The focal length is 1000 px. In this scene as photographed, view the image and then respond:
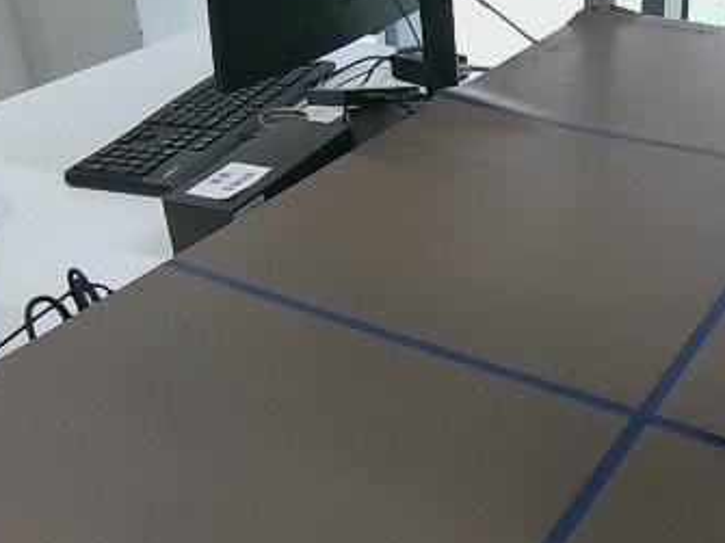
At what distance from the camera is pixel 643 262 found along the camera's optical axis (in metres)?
0.702

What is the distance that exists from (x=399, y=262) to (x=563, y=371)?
175mm

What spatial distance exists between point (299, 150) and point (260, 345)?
36.8cm

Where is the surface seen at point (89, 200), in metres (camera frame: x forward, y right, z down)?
(1.057, -0.271, -0.071)

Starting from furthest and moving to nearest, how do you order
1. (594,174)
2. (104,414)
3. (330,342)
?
(594,174) > (330,342) > (104,414)

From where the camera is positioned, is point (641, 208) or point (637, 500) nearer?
point (637, 500)

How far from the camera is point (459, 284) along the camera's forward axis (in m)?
0.700

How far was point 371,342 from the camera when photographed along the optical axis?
2.136 ft

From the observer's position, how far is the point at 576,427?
560 millimetres

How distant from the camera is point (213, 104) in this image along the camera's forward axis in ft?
3.967

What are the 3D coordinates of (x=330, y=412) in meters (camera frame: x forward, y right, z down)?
(0.595, -0.019, 0.083)

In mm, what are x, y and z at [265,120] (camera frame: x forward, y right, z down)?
(1118, -103, -163)

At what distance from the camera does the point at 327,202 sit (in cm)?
82.3

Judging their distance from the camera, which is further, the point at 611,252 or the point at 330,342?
the point at 611,252

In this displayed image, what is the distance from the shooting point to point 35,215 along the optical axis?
1.038m

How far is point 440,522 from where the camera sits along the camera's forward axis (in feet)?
1.667

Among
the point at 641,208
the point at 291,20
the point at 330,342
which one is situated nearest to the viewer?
the point at 330,342

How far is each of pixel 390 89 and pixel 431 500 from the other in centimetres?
69.1

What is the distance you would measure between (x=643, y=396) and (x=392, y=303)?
0.189 metres

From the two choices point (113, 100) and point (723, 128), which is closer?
point (723, 128)

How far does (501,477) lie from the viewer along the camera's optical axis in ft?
1.741

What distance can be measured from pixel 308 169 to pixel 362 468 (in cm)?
48.7

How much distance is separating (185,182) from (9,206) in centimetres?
19.0
